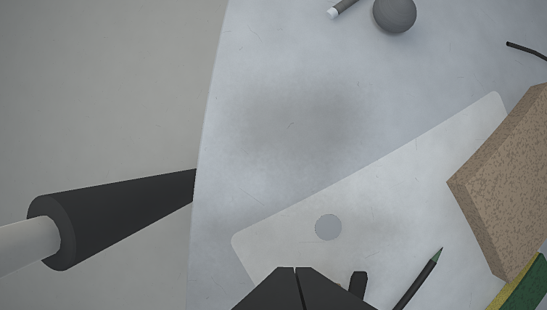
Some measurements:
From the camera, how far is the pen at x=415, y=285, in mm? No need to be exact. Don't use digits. Two hundred thirty-six millimetres.
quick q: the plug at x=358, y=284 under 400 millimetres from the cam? Yes.
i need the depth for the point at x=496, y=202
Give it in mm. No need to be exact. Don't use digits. Two hundred six millimetres.
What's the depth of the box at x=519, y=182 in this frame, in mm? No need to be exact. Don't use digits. Two hundred five millimetres.
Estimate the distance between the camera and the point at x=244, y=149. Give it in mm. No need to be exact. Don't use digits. Two hundred forty-nine millimetres.
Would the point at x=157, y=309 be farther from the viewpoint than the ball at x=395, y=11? Yes.
